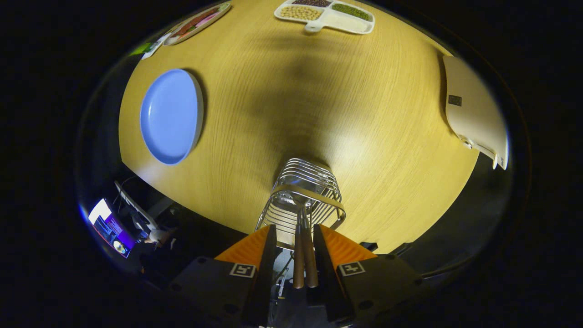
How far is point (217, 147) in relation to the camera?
0.724 ft

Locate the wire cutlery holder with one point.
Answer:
[303,200]

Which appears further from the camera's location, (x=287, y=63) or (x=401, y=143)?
(x=401, y=143)

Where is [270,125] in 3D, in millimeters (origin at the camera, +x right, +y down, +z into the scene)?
(-34, -70, 196)

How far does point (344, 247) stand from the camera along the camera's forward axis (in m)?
0.096

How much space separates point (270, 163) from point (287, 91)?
0.121 meters

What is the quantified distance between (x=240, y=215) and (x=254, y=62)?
0.315 m

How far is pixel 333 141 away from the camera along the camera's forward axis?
19.5cm

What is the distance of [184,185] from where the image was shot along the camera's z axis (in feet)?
0.901

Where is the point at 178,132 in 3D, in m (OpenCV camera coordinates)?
(-0.219, -0.080, 0.209)

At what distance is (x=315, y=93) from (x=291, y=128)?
65 mm

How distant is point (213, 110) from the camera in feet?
0.634

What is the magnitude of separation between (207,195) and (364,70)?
1.225ft

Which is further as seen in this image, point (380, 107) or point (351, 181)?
point (351, 181)

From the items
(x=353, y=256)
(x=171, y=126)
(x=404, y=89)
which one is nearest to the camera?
(x=353, y=256)

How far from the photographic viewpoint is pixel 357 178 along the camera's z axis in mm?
213

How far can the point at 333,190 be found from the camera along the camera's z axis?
15.4cm

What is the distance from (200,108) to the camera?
6.64 inches
